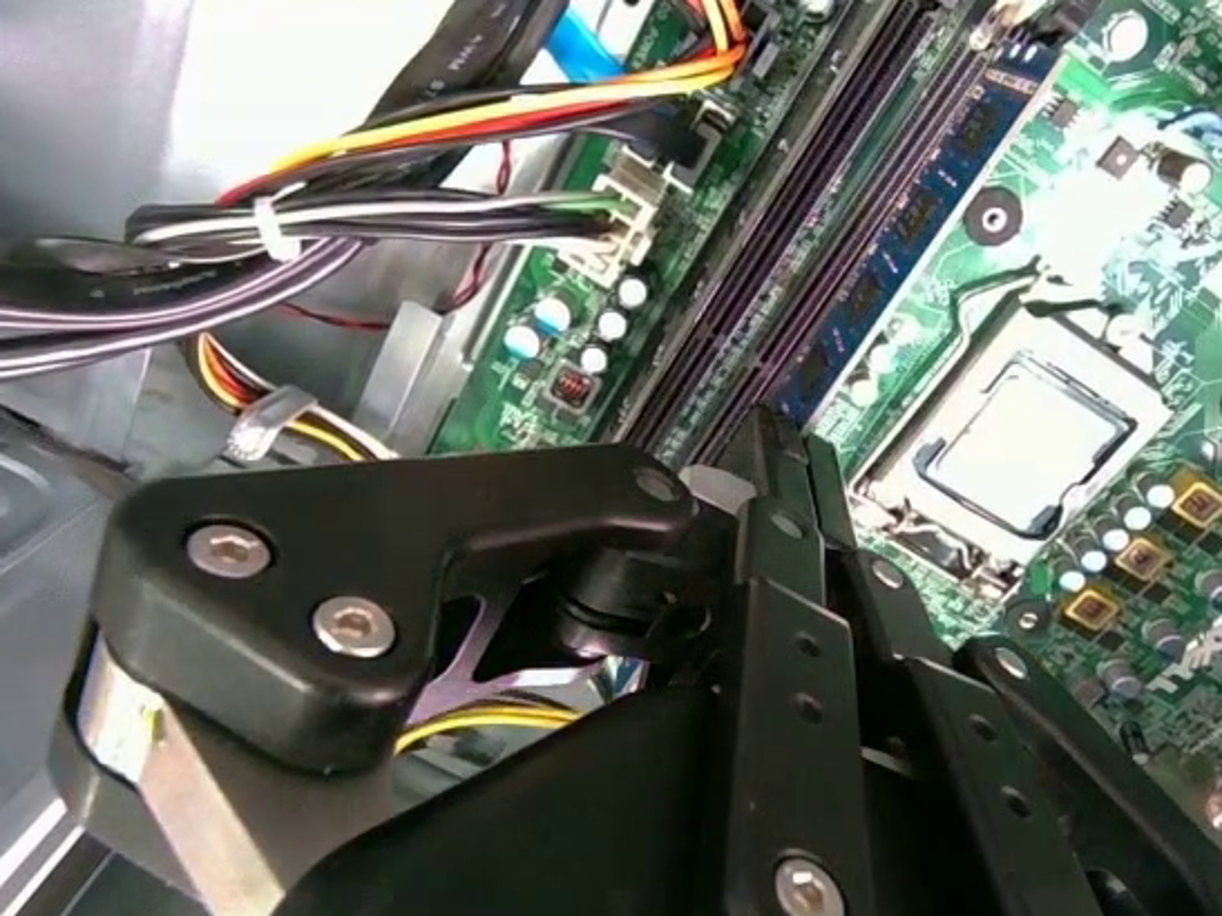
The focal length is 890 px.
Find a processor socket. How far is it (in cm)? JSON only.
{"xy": [1039, 414], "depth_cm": 20.0}
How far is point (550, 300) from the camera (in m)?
0.19
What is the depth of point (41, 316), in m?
0.13
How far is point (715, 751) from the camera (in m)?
0.08
